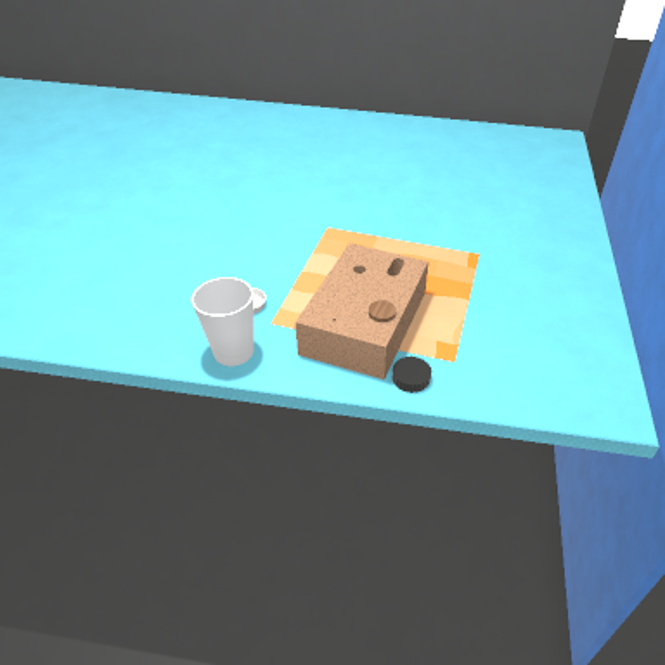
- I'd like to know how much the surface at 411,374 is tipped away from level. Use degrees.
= 2
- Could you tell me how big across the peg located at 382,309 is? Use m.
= 0.039
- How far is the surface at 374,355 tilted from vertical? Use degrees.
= 0
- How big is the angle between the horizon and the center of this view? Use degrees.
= 44
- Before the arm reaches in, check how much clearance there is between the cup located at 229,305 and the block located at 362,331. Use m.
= 0.058
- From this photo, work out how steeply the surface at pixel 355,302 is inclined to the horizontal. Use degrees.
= 0
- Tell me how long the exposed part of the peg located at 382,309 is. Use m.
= 0.007
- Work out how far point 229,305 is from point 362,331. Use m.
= 0.198
